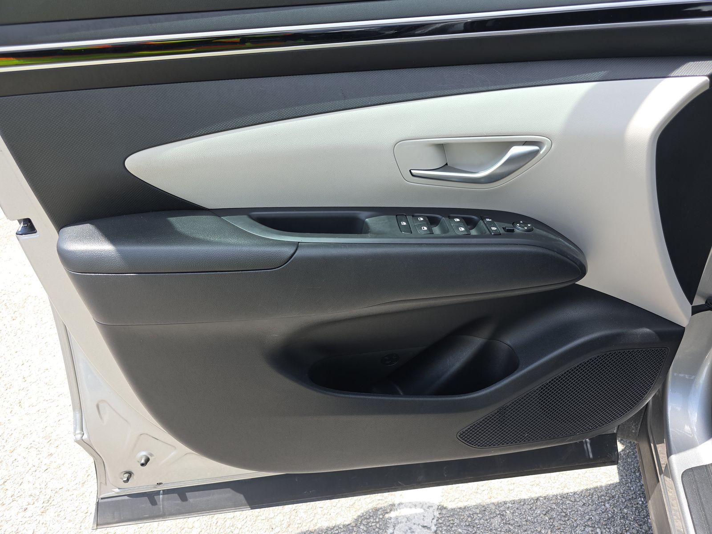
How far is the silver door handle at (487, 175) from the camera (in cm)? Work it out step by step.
Edges: (411, 175), (540, 146)
Real span ≈ 16.1 cm
Span in the image = √((540 - 411)² + (175 - 146)²) = 132 px
Focal length ≈ 470 px
Distance = focal length × real span / span in the image = 470 × 16.1 / 132 = 57.3 cm
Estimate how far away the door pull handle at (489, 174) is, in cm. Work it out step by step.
Edges: (412, 175), (540, 146)
Real span ≈ 16.1 cm
Span in the image = √((540 - 412)² + (175 - 146)²) = 131 px
Distance = focal length × real span / span in the image = 470 × 16.1 / 131 = 57.8 cm
